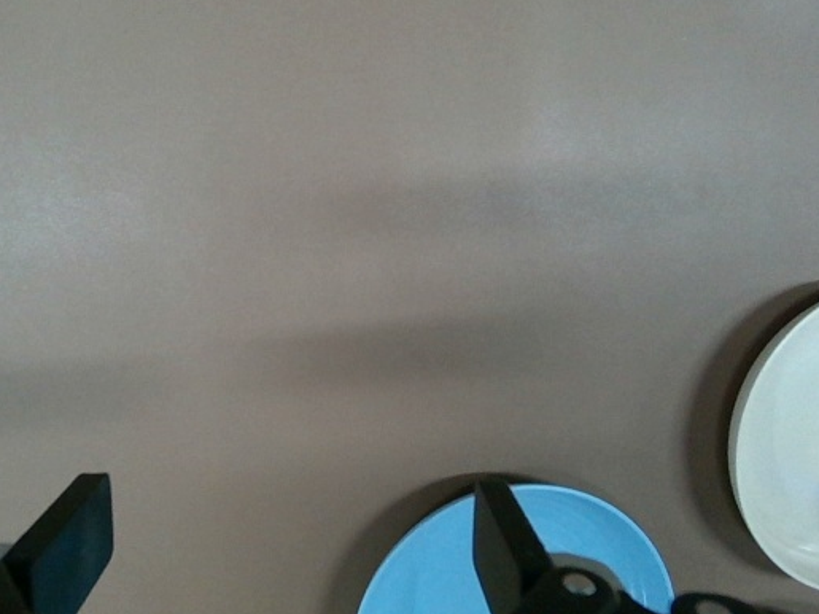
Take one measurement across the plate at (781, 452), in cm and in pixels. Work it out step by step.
Real span ≈ 14.7 cm
Edges: (782, 330), (782, 570)
Apparent span = 570 − 330 = 240 px
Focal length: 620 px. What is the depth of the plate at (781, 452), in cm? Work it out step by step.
Distance = focal length × real span ÷ apparent span = 620 × 14.7 ÷ 240 = 38.0 cm
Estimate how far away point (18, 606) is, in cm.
9.9
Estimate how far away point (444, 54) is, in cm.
34.3
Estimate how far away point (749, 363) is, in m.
0.382
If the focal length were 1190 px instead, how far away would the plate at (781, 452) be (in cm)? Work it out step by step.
Distance = focal length × real span ÷ apparent span = 1190 × 14.7 ÷ 240 = 72.9 cm
